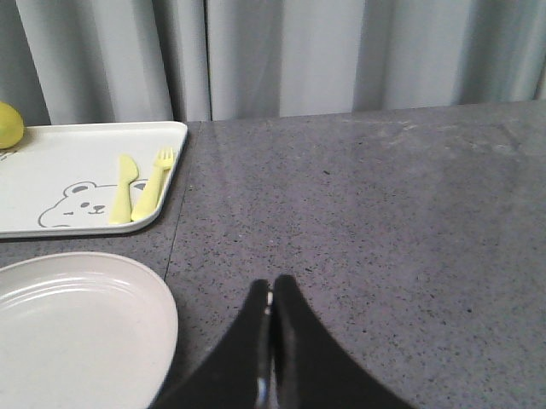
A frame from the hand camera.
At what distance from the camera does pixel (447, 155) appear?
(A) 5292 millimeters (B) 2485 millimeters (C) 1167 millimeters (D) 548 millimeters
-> D
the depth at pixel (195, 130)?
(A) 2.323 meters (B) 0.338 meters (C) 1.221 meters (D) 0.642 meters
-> D
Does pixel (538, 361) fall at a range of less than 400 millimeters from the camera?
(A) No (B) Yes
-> B
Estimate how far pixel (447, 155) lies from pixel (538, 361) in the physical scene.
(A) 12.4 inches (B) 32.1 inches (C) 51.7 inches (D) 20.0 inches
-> A
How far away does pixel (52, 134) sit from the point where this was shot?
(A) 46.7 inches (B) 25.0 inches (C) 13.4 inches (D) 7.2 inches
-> B
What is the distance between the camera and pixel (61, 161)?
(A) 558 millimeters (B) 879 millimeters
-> A
